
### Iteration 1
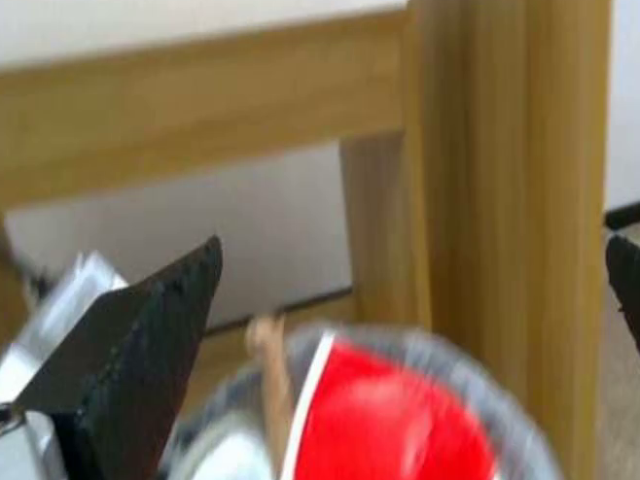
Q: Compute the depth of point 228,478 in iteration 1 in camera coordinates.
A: 21.6 cm.
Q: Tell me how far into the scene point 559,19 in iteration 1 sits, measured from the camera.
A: 36.5 cm.

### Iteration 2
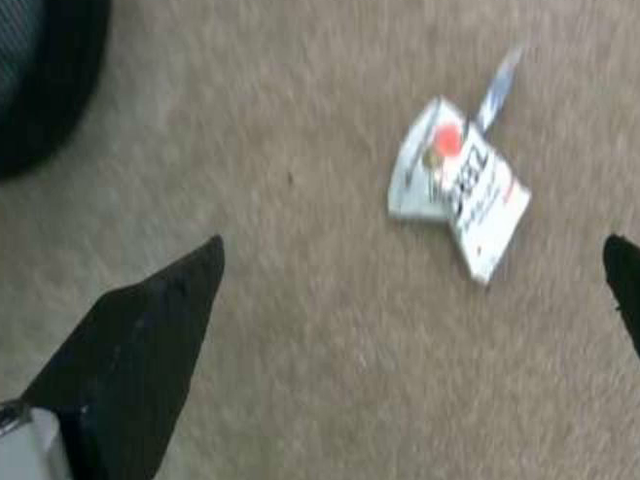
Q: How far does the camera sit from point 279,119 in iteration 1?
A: 45.9 cm.
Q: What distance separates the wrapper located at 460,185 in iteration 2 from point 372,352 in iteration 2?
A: 9.1 cm.
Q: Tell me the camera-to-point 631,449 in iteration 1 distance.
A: 65.4 cm.
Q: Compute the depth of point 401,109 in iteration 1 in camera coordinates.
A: 47.9 cm.
